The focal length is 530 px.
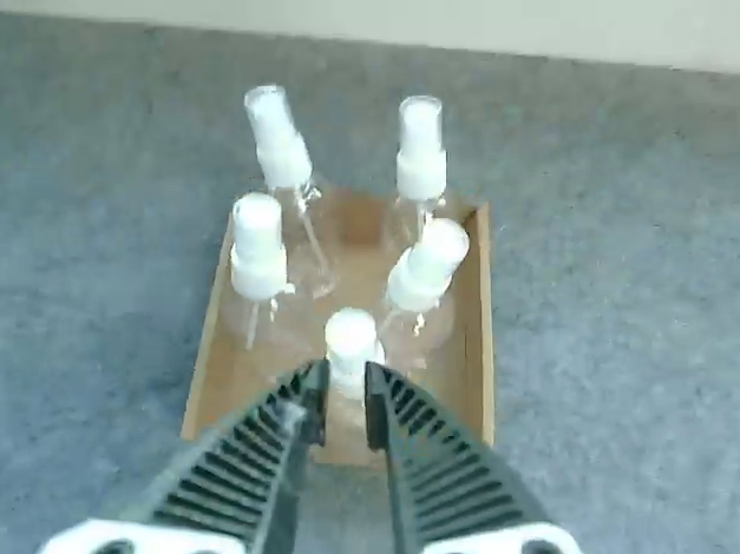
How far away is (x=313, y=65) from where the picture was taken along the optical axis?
0.436 meters

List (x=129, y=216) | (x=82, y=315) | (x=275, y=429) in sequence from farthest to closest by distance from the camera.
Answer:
1. (x=129, y=216)
2. (x=82, y=315)
3. (x=275, y=429)

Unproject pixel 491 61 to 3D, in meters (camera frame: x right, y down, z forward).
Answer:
(0.100, -0.177, 0.437)

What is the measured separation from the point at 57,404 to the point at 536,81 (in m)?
0.404

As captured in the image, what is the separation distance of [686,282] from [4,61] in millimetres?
546

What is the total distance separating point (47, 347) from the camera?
32.4cm

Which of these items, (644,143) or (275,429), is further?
(644,143)

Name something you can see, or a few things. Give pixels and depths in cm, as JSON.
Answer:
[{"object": "cardboard box", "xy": [484, 334], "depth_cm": 28.3}]

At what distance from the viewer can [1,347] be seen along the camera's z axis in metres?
0.325

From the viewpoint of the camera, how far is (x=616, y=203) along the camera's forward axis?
36.9cm

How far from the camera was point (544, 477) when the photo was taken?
0.938 ft

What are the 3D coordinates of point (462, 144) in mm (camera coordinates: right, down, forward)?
(69, -99, 396)

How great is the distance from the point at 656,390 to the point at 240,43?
0.407 m

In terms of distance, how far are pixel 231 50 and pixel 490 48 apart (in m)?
0.215

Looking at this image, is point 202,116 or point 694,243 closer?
point 694,243

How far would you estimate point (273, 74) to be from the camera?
0.432 metres

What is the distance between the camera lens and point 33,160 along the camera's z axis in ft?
1.289

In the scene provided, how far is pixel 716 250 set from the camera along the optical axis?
351 mm
